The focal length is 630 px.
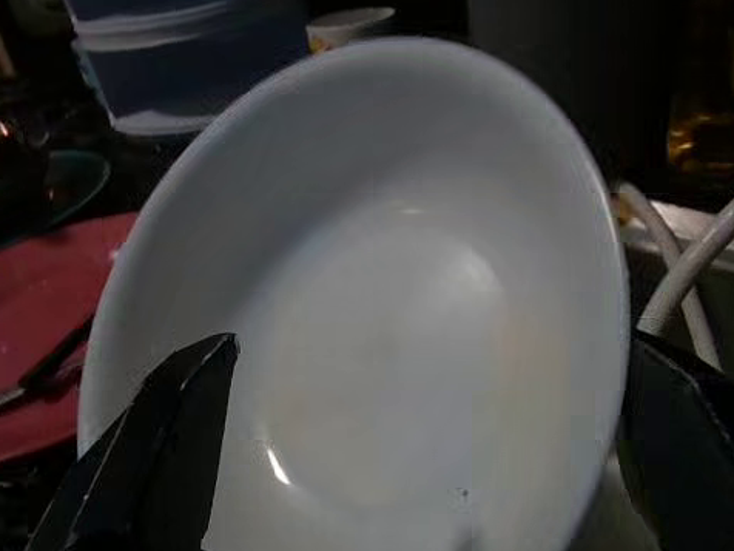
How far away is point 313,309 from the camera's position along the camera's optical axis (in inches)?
7.00

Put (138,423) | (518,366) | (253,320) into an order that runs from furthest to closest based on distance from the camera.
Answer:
(253,320), (518,366), (138,423)

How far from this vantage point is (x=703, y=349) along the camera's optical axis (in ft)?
1.10

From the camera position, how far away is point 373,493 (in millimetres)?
151

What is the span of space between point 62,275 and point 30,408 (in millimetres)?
117

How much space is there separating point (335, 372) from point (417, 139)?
0.224ft

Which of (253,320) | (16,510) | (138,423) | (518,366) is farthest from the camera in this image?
(16,510)

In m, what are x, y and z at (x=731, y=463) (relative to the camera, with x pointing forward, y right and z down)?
(0.073, 0.043, 0.022)

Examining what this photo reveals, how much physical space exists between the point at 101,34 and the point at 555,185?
1.926ft

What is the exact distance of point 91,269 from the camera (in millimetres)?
371

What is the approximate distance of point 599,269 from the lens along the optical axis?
0.10 metres

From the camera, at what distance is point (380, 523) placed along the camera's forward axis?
14.1 cm

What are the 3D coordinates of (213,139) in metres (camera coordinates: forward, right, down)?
(0.186, -0.046, -0.041)

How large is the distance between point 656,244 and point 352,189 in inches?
9.96

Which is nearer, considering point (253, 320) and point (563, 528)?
point (563, 528)

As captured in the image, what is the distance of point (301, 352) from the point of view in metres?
0.18

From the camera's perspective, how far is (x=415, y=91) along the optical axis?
154 millimetres

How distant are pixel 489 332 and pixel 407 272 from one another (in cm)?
3.3

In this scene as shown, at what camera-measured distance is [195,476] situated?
0.282 ft

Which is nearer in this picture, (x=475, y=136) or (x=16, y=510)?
(x=475, y=136)

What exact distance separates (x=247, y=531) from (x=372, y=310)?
0.07 m

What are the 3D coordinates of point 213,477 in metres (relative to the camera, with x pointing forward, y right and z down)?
(0.096, -0.023, 0.031)

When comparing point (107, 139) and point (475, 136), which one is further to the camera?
point (107, 139)
